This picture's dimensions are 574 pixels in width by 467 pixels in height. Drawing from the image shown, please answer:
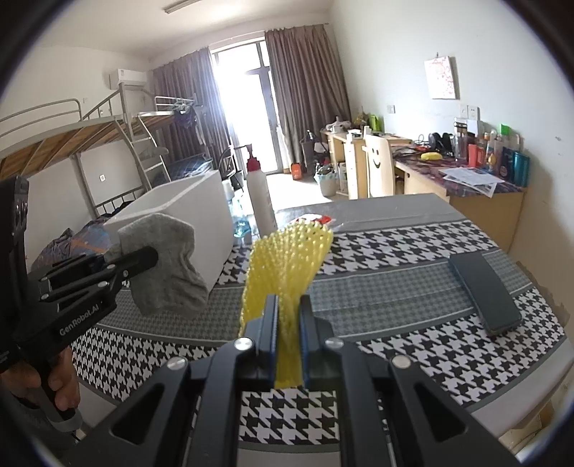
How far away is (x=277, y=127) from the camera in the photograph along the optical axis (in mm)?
3466

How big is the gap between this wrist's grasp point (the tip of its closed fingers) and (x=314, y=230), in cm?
5.5

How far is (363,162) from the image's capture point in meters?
1.680

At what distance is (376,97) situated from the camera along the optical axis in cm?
198.0

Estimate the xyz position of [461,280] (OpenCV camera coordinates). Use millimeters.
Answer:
(265, 55, 255)

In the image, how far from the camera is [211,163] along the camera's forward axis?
342.9 centimetres

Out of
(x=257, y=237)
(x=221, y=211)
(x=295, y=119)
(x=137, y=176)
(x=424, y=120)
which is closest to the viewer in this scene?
(x=221, y=211)

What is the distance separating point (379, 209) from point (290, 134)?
339.0cm

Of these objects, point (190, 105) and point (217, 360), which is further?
point (190, 105)

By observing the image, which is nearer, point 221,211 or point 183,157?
point 221,211

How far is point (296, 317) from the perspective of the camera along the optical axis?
10.7 centimetres

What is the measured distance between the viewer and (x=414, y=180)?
2.575 feet

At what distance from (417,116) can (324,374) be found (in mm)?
1954

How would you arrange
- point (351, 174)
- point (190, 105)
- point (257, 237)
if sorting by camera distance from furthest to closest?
point (190, 105), point (351, 174), point (257, 237)

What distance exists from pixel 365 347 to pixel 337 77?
3.950m

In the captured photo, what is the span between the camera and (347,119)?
3178 mm

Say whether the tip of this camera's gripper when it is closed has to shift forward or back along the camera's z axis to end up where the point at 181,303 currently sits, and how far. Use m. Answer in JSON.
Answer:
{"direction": "forward", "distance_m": 0.055}

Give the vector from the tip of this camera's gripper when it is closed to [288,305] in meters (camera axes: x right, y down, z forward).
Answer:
(-0.001, -0.004, -0.017)

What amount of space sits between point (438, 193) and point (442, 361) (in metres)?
0.632

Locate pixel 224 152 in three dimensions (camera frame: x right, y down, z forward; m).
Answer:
(-0.842, -1.234, 2.686)

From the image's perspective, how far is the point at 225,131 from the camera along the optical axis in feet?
10.819

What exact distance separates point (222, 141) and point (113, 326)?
3.714m

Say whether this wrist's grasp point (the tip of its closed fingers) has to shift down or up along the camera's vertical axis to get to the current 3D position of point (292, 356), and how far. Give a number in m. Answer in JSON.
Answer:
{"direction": "down", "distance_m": 0.018}

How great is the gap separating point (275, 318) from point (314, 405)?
0.149 metres

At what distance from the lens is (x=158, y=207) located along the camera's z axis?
255 millimetres

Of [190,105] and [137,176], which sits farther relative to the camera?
[137,176]

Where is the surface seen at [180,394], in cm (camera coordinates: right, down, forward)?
(-3.2, 4.5, 4.9)
